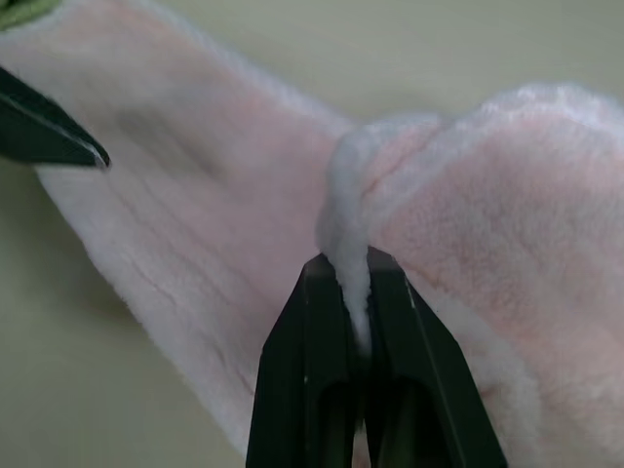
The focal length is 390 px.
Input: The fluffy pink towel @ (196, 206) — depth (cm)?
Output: I'd say 15.2 cm.
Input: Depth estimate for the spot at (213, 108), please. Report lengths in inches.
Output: The depth is 7.6 in.
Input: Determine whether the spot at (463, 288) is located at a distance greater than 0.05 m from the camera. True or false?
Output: True
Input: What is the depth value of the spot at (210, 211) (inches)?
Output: Close to 5.9 in.
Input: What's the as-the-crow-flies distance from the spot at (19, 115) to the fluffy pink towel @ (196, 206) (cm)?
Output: That's roughly 6.3 cm.
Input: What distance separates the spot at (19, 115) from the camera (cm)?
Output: About 10.6 cm from the camera.
